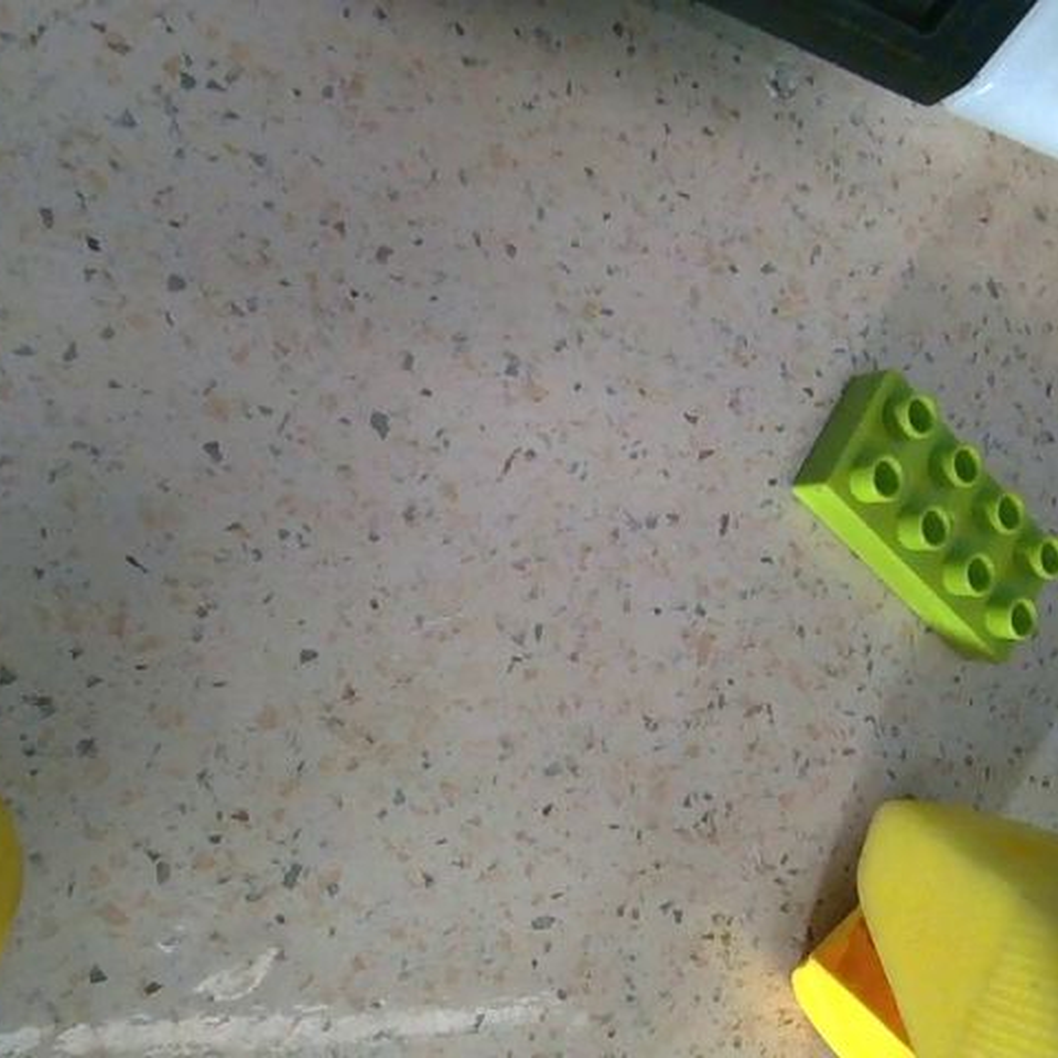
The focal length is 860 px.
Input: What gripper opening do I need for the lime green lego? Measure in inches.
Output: 1.2in
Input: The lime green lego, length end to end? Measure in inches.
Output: 2.5in
